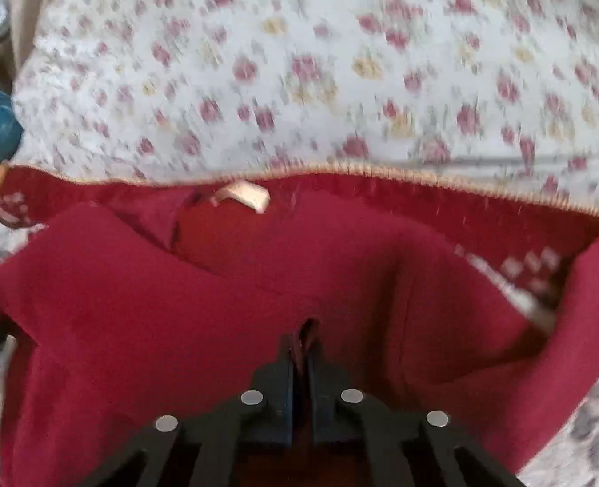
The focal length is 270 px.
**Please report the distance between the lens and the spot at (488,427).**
6.9 cm

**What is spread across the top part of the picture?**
White fabric with a floral print

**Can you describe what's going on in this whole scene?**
A dark gripper reaches in from the bottom of the picture over a rumpled red garment with a small pale tag. Behind it are a deep red patterned cloth with a pale edging and white fabric printed with small pink and yellow flowers. Part of a teal object shows at the left edge.

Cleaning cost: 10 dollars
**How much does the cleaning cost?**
The cleaning costs 10 dollars.

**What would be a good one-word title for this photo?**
Laundry

